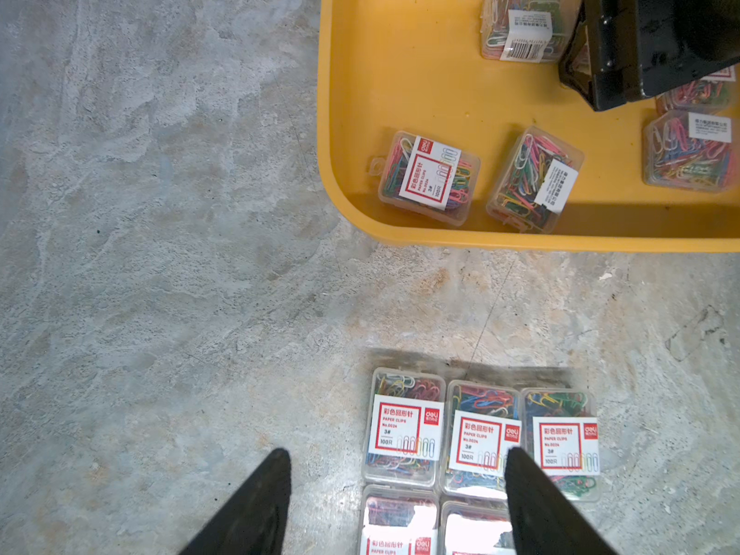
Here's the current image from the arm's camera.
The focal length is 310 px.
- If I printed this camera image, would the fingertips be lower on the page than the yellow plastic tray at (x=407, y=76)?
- yes
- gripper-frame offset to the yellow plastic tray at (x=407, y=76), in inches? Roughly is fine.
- right by 0 in, then up by 5 in, then forward by 10 in
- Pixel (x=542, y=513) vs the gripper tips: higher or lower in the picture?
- lower
